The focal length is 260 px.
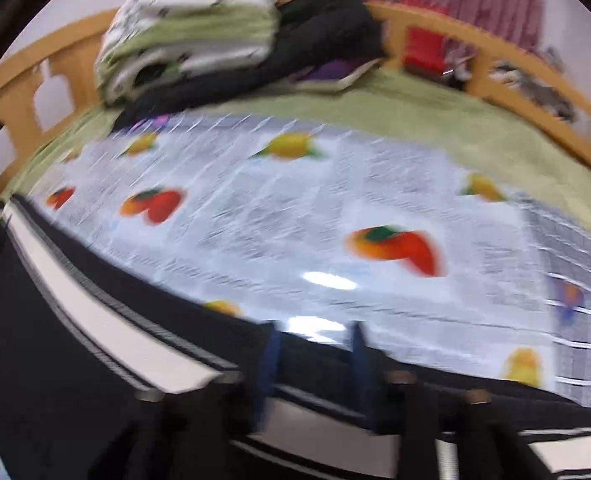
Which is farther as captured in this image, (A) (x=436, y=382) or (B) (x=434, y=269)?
(B) (x=434, y=269)

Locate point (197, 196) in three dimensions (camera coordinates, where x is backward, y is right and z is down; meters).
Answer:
(-0.244, -0.098, -0.044)

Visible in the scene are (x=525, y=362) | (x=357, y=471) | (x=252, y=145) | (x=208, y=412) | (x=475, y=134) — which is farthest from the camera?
(x=475, y=134)

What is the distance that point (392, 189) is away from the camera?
0.248 metres

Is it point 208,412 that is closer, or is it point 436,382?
point 208,412

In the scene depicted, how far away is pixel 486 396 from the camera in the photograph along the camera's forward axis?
0.055m

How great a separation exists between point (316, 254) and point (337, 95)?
16.59 inches

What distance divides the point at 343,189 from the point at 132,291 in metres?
0.209

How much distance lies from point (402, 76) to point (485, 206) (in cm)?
60.3

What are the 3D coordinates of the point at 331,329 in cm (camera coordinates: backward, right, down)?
(-16.0, 2.3, 5.8)

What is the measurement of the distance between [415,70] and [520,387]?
1527mm

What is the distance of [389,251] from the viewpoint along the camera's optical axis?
19.9 centimetres

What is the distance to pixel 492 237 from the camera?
20.6 centimetres

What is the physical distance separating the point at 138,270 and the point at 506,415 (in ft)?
0.807

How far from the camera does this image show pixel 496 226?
0.215 meters

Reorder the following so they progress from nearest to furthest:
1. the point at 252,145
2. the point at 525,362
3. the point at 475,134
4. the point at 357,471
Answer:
the point at 357,471
the point at 525,362
the point at 252,145
the point at 475,134

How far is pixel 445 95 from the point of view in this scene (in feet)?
1.767

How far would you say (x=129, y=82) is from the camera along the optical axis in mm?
446

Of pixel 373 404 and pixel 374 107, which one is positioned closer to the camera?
pixel 373 404

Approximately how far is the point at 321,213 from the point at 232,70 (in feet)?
1.309

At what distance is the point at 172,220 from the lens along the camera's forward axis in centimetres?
22.4

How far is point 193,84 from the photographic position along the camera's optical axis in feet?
1.402

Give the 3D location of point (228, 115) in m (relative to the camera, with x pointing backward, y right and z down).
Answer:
(-0.398, -0.116, -0.213)
